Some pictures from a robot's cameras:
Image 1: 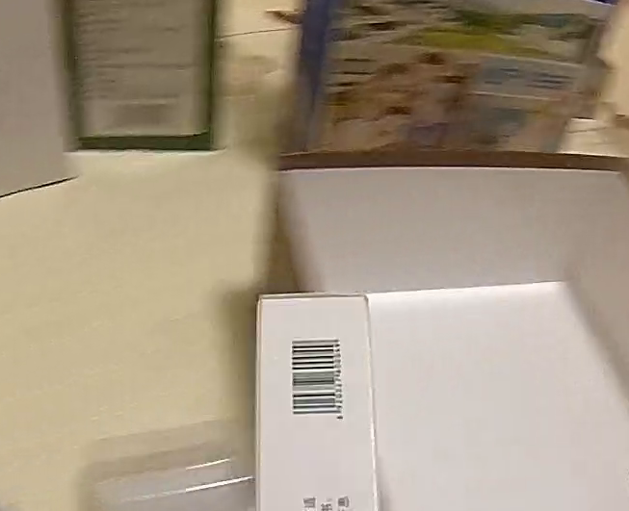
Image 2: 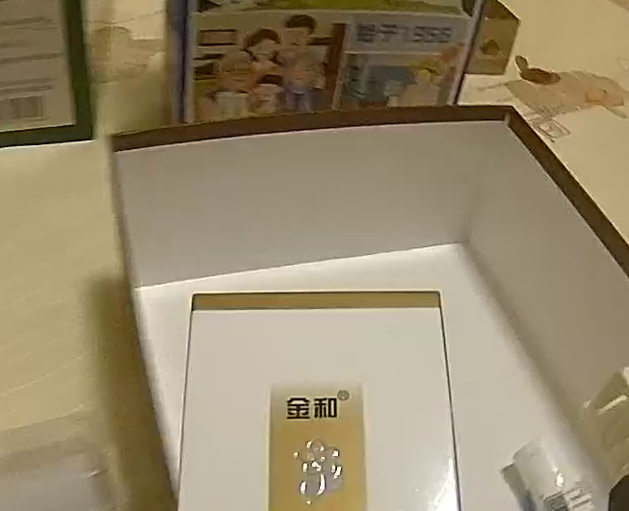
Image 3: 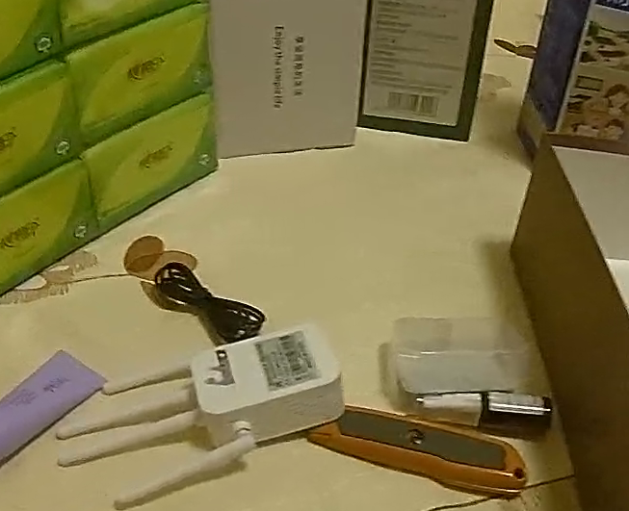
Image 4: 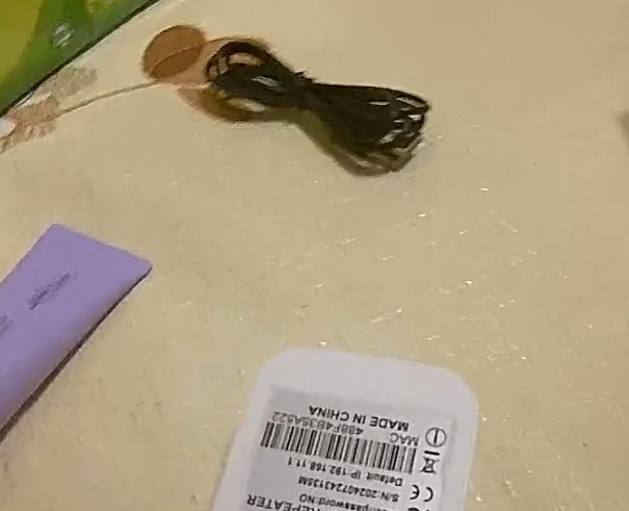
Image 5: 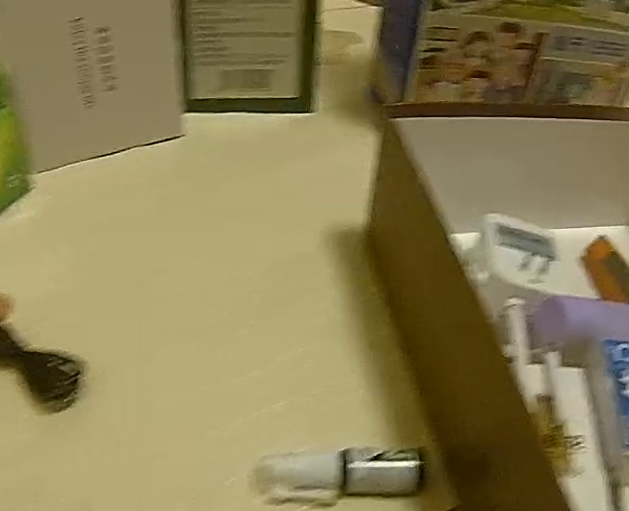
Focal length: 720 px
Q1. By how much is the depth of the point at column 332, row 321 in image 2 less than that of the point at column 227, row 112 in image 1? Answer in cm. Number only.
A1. 47.6

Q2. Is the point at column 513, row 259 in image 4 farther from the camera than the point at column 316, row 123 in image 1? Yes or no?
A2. No

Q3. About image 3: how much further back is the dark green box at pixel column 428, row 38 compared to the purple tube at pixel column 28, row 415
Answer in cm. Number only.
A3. 23.7

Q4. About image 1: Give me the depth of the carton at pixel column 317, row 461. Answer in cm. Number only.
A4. 13.9

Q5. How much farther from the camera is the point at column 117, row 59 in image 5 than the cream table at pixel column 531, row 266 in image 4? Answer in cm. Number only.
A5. 29.9

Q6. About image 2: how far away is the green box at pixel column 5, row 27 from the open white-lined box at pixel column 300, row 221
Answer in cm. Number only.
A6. 26.3

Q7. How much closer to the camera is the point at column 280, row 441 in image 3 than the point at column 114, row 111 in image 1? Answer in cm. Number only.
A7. 12.0

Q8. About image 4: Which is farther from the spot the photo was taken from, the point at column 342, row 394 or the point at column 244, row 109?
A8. point at column 244, row 109

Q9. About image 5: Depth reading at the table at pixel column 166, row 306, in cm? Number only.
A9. 46.6

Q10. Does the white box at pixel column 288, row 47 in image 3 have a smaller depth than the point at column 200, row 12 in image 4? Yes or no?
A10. No

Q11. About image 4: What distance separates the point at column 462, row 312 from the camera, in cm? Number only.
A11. 22.2

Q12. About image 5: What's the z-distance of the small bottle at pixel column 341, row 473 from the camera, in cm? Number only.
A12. 36.8

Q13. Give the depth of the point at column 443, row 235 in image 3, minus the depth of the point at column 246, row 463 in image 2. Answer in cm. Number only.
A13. 45.8

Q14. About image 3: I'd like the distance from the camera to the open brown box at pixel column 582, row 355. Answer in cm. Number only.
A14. 42.3

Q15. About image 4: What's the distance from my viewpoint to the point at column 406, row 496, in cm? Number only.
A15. 14.0

